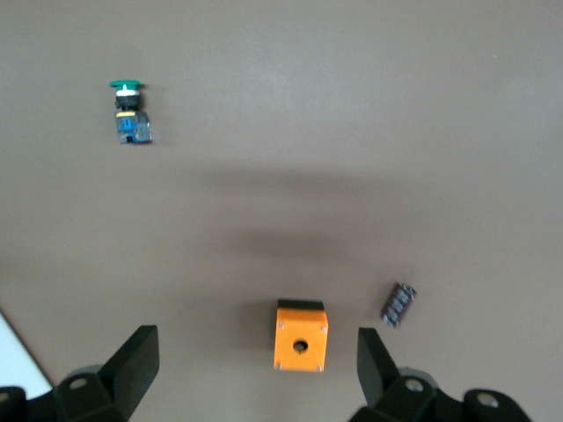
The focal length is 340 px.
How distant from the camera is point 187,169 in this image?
1.564ft

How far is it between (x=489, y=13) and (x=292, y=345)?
1.659 ft

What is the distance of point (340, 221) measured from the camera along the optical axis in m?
0.495

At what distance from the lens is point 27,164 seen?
47.6 cm

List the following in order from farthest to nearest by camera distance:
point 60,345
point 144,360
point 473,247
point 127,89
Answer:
point 60,345
point 473,247
point 127,89
point 144,360

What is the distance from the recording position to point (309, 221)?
49.5 cm

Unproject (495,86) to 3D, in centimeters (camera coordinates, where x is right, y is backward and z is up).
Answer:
(28.1, -44.7, 16.7)

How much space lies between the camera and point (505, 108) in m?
0.454

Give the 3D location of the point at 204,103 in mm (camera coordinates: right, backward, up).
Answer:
(-106, -454, 146)

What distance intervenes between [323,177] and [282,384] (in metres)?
0.353

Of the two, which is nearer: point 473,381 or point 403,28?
point 403,28

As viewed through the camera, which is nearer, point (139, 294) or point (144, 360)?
point (144, 360)

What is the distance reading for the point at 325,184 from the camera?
0.481 metres

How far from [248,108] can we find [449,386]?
21.70 inches

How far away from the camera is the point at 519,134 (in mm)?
462

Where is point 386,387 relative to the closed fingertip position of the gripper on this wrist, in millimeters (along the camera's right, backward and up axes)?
(45, 52, 2)

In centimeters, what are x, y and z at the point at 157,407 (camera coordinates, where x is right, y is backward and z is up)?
(-21.6, -57.9, -33.5)

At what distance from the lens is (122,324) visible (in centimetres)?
53.9

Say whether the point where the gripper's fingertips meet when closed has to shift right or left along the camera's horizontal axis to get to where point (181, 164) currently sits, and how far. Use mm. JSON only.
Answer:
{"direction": "left", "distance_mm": 132}

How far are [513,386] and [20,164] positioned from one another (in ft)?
2.759

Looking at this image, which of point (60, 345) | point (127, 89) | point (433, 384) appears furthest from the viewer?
point (60, 345)

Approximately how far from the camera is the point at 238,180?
0.480m

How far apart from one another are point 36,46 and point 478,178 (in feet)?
2.036

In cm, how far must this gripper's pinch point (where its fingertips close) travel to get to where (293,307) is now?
36.0

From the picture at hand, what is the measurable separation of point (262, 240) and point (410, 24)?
34.8cm

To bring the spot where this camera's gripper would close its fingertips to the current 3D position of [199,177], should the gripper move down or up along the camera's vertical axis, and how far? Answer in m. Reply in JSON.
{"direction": "up", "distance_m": 0.109}

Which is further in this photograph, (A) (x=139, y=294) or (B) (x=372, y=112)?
(A) (x=139, y=294)
